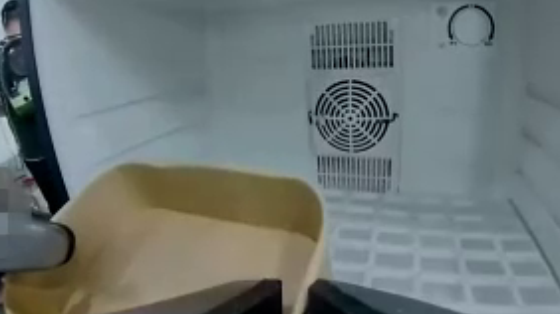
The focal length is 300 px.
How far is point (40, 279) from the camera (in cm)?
14.1
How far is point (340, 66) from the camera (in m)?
0.316
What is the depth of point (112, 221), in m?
0.176
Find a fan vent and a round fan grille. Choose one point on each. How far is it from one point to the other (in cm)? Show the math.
Fan vent: at (338, 44), depth ≈ 31.0 cm
Round fan grille: at (352, 112), depth ≈ 31.5 cm
Difference across the image ≈ 7.3 cm
Depth difference = 31.5 - 31.0 = 0.5 cm
Distance = √(difference across the image² + depth difference²) = √(7.3² + 0.5²) = 7.3 cm
